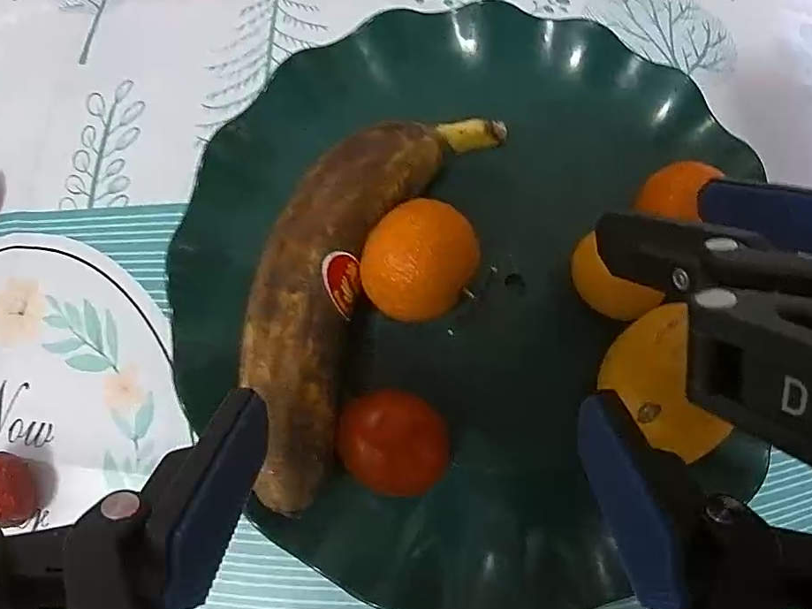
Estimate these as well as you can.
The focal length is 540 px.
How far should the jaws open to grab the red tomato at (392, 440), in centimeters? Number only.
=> 3.4
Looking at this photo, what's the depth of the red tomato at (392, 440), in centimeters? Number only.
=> 15.6
